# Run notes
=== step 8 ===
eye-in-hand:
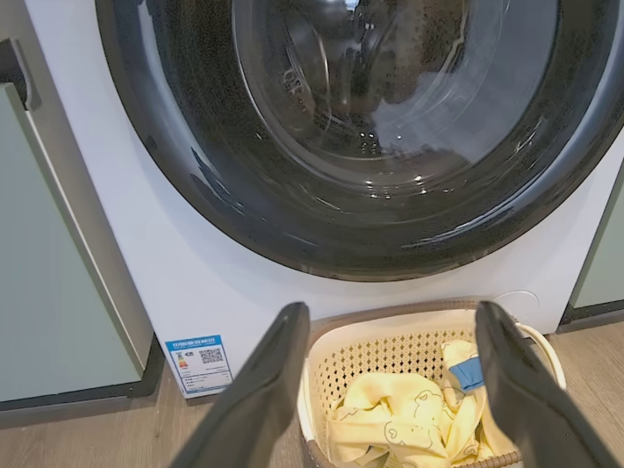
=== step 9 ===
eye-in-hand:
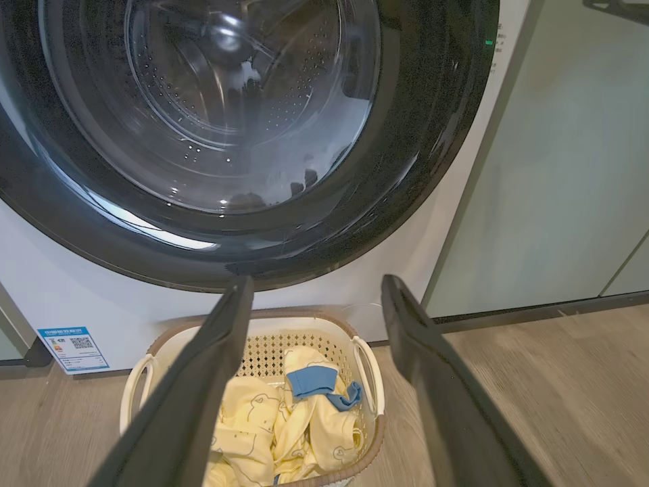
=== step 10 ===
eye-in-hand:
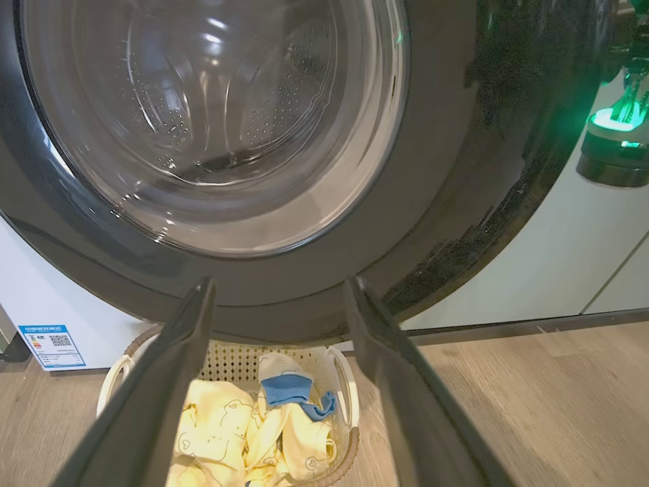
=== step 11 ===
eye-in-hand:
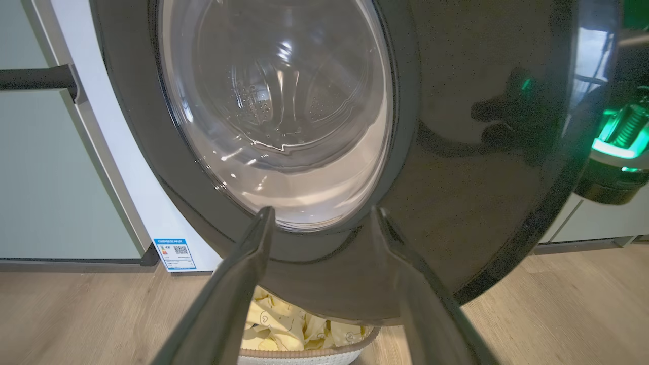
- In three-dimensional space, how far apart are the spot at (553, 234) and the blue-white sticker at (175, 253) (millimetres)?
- 988 millimetres
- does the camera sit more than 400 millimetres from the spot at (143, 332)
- Yes
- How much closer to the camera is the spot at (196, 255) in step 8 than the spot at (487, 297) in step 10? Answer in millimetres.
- 112 millimetres
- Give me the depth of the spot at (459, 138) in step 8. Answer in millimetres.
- 455 millimetres
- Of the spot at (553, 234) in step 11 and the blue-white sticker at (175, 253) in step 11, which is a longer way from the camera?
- The spot at (553, 234) in step 11
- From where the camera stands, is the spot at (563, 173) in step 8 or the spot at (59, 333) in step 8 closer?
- The spot at (563, 173) in step 8
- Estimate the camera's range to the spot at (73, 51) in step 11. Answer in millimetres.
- 317 millimetres
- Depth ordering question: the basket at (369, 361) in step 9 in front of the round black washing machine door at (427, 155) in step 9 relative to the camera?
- No
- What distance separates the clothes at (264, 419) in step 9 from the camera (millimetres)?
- 440 millimetres
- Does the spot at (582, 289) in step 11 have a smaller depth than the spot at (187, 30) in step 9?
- No
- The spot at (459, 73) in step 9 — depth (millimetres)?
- 301 millimetres
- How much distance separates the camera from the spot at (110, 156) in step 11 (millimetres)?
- 417 millimetres
